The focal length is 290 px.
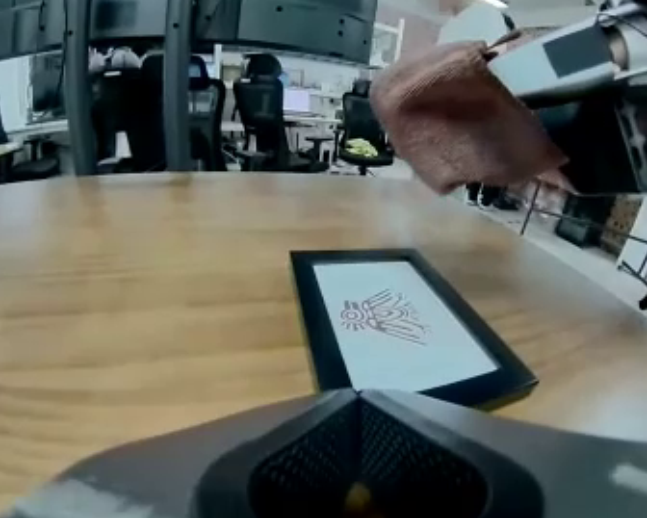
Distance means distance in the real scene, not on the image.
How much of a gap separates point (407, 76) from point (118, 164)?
1195mm

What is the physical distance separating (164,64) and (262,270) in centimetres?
50.5

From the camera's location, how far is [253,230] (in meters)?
0.28

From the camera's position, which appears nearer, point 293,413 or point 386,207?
point 293,413

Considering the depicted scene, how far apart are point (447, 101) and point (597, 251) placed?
3.61m

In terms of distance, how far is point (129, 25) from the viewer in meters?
0.44

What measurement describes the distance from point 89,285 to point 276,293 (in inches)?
5.38

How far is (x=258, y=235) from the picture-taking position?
27.2 cm

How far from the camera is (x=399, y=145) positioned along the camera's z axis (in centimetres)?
14.2

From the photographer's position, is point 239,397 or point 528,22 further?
point 528,22

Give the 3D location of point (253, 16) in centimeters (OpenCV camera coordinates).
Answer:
(-16.1, -52.3, 50.6)

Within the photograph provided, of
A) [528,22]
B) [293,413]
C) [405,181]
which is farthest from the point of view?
[528,22]

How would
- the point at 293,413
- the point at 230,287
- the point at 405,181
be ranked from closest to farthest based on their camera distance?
1. the point at 293,413
2. the point at 230,287
3. the point at 405,181

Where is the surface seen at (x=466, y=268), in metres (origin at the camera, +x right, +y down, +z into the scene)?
(0.133, 0.010, 0.250)

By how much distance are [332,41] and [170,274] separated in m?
0.65

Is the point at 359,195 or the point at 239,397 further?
the point at 359,195

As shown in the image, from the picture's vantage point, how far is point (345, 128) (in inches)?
103.08

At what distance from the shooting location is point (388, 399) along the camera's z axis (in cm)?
9.7

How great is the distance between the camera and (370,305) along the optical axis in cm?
18.1

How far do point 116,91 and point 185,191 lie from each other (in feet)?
5.07

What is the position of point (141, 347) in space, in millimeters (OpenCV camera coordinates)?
(-98, 48, 141)

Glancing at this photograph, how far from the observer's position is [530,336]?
0.17 m

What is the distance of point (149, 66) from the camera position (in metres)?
1.15
